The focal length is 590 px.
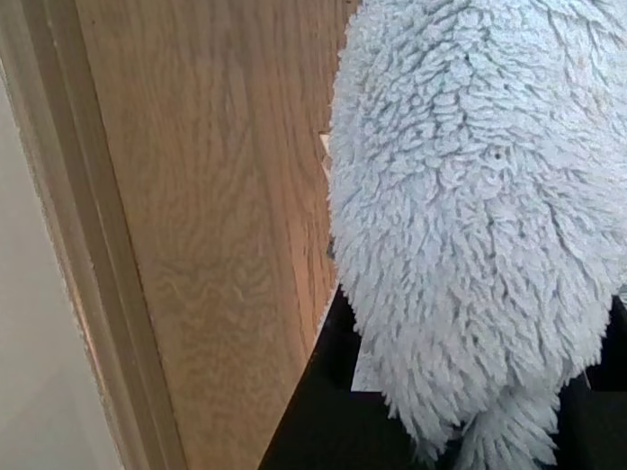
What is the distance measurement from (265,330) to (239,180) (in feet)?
0.480

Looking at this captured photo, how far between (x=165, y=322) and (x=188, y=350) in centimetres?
3.6

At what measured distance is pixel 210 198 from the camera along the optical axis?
1.677ft

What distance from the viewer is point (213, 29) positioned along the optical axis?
455 mm

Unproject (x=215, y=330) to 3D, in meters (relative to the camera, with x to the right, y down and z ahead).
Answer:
(-0.088, 0.089, 0.566)

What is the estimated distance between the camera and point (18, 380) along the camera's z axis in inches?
17.02

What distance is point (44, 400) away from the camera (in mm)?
459

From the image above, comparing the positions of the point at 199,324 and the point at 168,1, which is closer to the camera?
the point at 168,1

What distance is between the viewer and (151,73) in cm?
47.5

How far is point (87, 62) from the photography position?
0.476 metres

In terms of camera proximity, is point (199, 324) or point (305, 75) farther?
point (199, 324)

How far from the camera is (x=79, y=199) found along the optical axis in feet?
1.538

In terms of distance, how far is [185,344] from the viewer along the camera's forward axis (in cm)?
57.7

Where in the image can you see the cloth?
(495, 179)

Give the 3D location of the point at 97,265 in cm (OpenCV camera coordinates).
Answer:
(-16.4, 2.4, 48.8)

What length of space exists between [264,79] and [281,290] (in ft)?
0.607

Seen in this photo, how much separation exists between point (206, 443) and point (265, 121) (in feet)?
1.139
